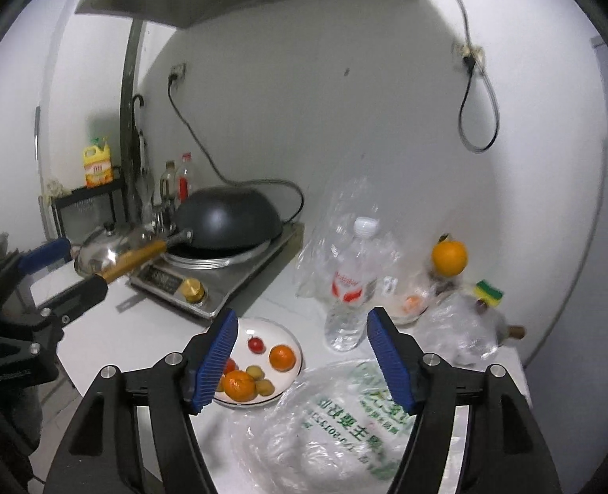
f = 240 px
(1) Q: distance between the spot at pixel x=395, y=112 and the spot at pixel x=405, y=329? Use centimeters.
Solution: approximately 52.1 cm
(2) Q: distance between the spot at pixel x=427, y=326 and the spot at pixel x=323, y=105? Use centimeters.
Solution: approximately 58.8 cm
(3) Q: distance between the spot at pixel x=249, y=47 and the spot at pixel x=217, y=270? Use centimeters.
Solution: approximately 69.8 cm
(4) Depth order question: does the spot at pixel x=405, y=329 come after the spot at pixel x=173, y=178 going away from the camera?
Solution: no
